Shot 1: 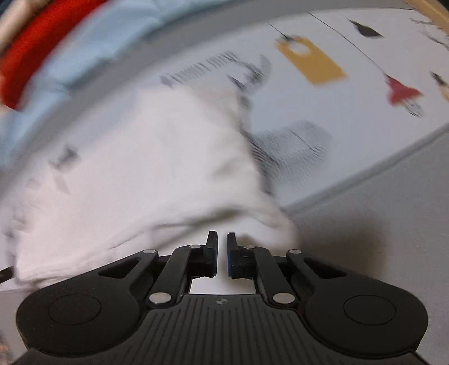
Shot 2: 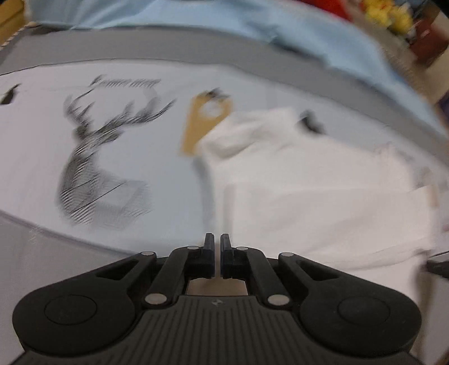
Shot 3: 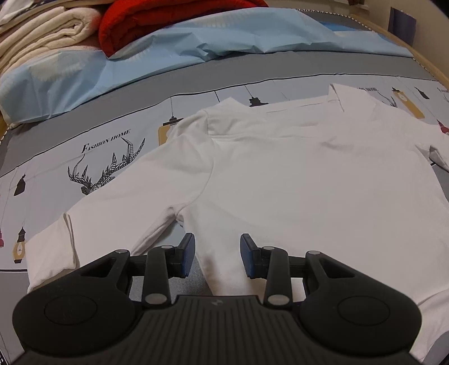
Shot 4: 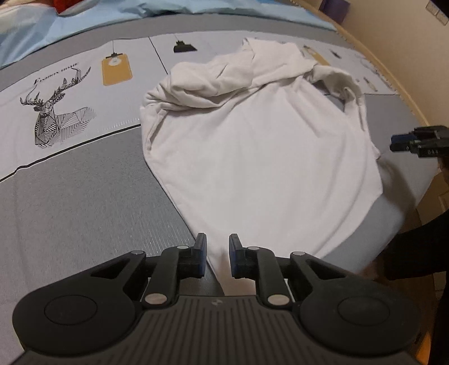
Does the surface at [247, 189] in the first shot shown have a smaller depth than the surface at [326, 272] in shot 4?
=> Nope.
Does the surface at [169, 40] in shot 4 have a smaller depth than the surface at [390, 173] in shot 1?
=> Nope.
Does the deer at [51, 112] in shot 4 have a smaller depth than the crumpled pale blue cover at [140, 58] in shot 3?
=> Yep.
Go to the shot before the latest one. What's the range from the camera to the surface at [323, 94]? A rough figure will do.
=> 0.39 meters.
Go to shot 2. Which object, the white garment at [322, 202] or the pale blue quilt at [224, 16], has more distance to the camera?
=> The pale blue quilt.
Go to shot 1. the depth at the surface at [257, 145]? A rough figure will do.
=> 0.22 meters.
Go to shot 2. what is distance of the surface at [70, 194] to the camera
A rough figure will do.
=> 0.21 meters.
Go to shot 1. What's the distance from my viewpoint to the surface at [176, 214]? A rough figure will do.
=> 0.20 meters.
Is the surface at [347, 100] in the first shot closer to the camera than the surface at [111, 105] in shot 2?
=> Yep.
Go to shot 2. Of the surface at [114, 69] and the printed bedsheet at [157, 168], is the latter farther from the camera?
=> Nope.
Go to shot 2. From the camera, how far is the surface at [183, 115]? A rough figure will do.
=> 0.28 meters.
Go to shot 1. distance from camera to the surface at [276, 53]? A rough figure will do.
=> 0.26 meters.
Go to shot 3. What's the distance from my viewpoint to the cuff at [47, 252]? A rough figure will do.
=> 0.27 meters.
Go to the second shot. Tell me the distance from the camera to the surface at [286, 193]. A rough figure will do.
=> 0.24 meters.
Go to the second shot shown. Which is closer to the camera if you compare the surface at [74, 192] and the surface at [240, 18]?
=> The surface at [74, 192].
